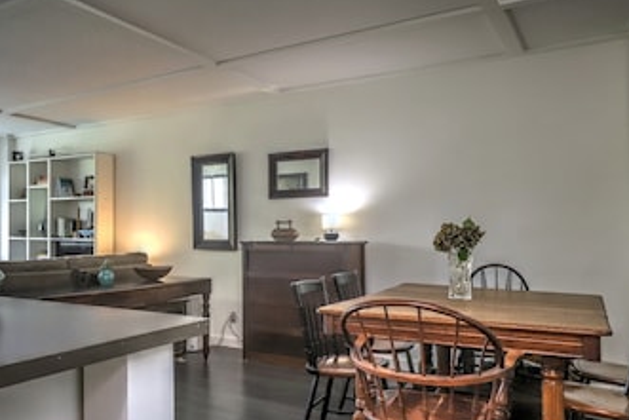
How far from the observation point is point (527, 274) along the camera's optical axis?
4.39 m

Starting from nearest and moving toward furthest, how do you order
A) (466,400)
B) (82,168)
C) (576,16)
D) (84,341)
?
(84,341)
(466,400)
(576,16)
(82,168)

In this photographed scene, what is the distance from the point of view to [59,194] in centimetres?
651

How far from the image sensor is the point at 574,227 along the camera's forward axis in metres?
4.29

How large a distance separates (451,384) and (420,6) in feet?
7.43

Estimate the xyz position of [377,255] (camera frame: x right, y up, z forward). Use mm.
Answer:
(500, -402, 4890)

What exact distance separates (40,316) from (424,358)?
1.98 metres

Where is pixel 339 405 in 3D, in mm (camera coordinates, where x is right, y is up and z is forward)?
(139, -1274, 3603)

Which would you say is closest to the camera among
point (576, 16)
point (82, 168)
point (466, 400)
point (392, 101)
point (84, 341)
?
point (84, 341)

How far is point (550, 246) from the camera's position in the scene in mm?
4345

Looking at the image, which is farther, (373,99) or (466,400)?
(373,99)

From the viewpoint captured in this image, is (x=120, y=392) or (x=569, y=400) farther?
(x=569, y=400)

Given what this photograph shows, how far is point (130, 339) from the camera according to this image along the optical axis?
111cm

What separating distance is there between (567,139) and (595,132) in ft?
0.57

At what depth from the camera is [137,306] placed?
425cm

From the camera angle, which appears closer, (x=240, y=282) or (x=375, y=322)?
(x=375, y=322)

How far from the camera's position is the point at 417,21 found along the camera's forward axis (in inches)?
143

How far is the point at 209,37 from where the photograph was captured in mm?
3665

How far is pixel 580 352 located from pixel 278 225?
3.36 meters

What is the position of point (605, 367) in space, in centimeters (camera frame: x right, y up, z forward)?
(152, -86, 322)

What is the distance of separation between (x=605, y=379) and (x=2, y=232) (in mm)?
7042

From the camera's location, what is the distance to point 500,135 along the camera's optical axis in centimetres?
454

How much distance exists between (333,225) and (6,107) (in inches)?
138
